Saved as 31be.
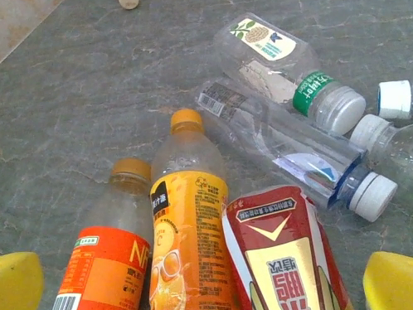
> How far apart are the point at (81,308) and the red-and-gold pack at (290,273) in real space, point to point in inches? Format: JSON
{"answer_in": 5.3}
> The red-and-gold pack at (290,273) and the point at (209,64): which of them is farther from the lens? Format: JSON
{"answer": "point at (209,64)"}
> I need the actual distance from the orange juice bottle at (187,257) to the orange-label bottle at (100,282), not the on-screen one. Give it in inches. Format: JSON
{"answer_in": 2.5}
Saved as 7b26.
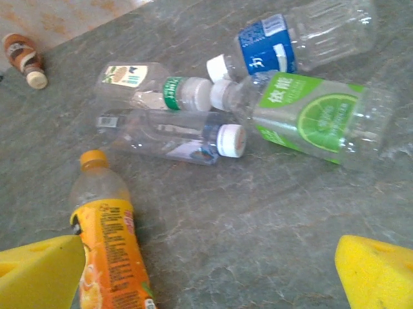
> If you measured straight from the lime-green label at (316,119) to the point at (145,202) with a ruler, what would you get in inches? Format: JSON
{"answer_in": 8.1}
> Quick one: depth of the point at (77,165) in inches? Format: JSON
{"answer_in": 14.8}
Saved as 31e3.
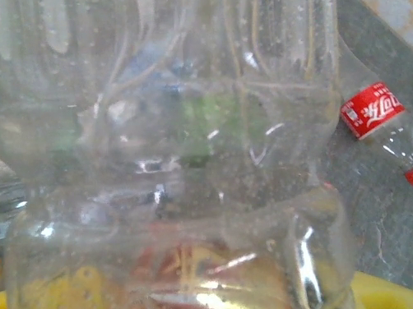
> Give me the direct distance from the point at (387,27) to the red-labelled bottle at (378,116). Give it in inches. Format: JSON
{"answer_in": 12.2}
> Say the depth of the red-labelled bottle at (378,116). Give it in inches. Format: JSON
{"answer_in": 15.3}
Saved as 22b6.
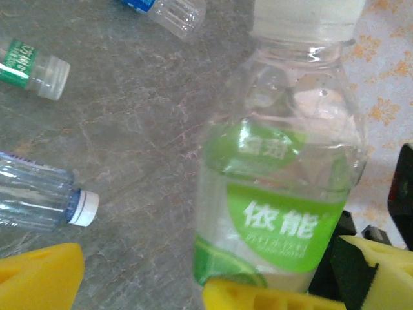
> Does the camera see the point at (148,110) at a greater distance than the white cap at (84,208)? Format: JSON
{"answer": true}
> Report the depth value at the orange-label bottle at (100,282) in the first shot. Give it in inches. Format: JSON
{"answer_in": 8.6}
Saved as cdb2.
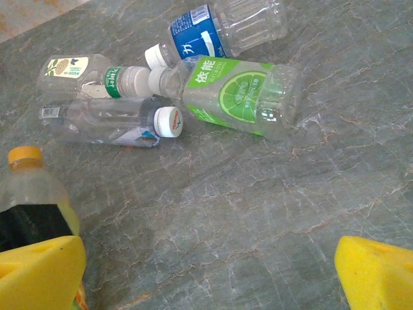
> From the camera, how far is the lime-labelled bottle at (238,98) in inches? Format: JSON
{"answer_in": 8.5}
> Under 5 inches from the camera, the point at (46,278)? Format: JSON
{"answer": true}
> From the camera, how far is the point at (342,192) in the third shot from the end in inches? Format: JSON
{"answer_in": 15.4}
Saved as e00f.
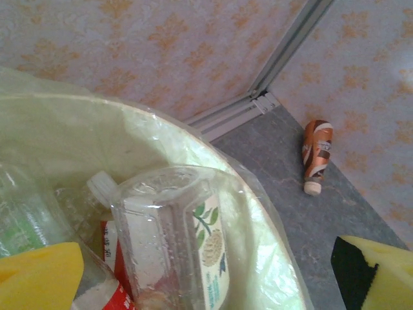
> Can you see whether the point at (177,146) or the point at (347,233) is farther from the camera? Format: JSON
{"answer": "point at (347,233)"}
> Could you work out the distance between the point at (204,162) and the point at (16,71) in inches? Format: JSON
{"answer_in": 8.1}
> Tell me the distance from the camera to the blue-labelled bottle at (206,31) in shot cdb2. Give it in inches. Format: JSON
{"answer_in": 10.2}
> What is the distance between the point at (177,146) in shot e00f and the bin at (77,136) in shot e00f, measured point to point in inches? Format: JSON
{"answer_in": 3.0}
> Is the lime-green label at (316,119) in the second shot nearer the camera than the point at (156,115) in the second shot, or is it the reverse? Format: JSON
{"answer": "lime-green label at (316,119) in the second shot"}
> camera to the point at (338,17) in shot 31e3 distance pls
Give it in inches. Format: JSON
{"answer_in": 21.5}
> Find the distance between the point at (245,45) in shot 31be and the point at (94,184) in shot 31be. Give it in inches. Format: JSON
{"answer_in": 8.3}
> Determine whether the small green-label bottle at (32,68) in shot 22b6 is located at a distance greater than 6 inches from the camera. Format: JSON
{"answer": true}
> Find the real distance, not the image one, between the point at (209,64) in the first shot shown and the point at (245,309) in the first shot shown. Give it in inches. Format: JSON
{"answer_in": 11.6}
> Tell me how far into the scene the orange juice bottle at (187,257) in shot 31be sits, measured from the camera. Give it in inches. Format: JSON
{"answer_in": 8.2}
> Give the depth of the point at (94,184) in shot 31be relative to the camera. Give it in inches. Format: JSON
{"answer_in": 13.5}
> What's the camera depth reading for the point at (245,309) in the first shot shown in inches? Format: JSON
{"answer_in": 7.4}
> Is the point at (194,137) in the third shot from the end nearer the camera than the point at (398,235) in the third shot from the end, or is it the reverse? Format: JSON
{"answer": "point at (194,137) in the third shot from the end"}
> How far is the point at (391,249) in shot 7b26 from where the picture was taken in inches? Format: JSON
{"answer_in": 3.1}
